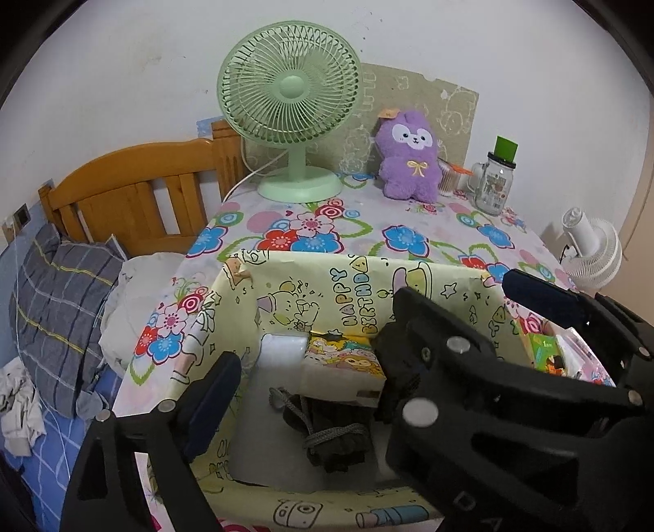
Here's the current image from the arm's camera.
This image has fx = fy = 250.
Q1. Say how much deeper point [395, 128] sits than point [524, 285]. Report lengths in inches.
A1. ~12.7 in

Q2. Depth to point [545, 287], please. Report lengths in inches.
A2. ~3.9 in

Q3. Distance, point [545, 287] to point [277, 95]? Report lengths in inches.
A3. ~14.3 in

